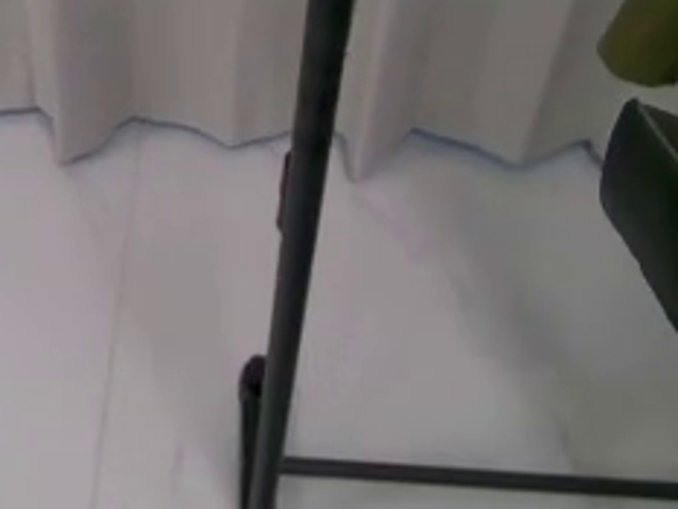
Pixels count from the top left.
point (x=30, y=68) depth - 1.3 m
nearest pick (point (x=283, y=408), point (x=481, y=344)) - point (x=283, y=408)
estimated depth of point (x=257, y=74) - 1.3 m
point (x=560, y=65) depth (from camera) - 1.3 m
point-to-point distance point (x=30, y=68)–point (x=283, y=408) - 0.8 m
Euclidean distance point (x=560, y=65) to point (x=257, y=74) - 0.4 m
